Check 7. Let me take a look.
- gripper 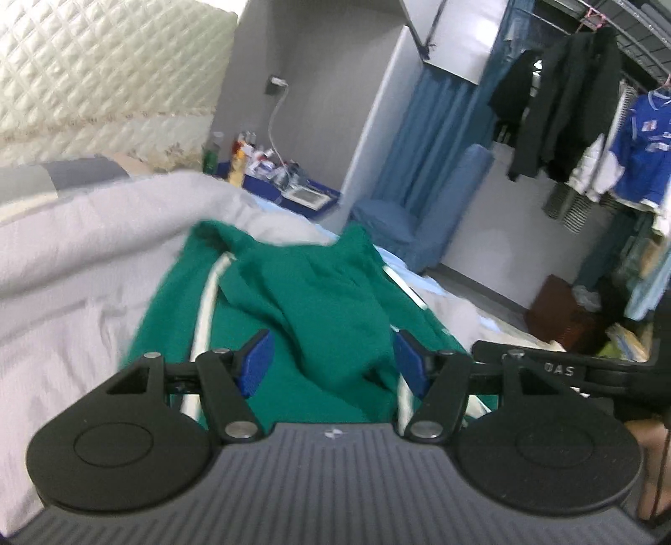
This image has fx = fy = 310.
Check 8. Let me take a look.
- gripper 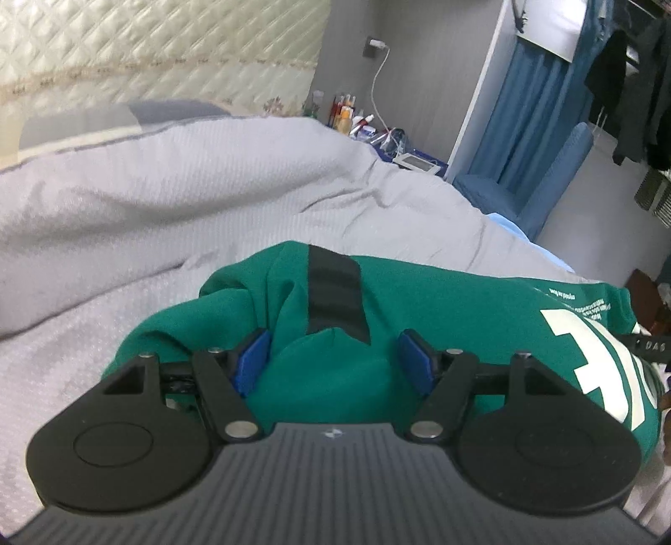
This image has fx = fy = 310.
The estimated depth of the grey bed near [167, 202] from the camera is 10.7 inches.
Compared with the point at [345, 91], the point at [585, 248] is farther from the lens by 18.3 inches.
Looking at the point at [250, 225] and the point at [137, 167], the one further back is the point at [250, 225].
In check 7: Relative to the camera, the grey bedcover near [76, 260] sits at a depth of 13.2 inches.
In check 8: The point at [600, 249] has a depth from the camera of 62.0 inches.
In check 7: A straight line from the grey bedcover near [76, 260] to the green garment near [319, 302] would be 14.1 inches long.
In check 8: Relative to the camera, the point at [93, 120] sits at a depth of 12.6 inches.
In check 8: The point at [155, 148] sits 11.1 inches from the camera.
